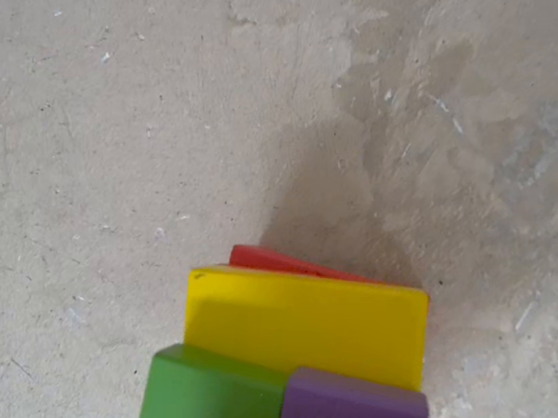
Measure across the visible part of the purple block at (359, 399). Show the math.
True size ≈ 3.0 cm
Edge pixels: (284, 401), (426, 398)
Size in the image = sqrt((426 - 284)^2 + (401 - 398)^2) = 142 px
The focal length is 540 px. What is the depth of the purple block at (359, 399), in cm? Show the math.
Depth = focal length * true size / size in the image = 540 * 3.0 / 142 = 11.4 cm
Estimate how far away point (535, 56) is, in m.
0.181
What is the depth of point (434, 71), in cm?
18.6
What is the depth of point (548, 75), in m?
0.180
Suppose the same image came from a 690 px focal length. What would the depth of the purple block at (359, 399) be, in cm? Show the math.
Depth = focal length * true size / size in the image = 690 * 3.0 / 142 = 14.6 cm
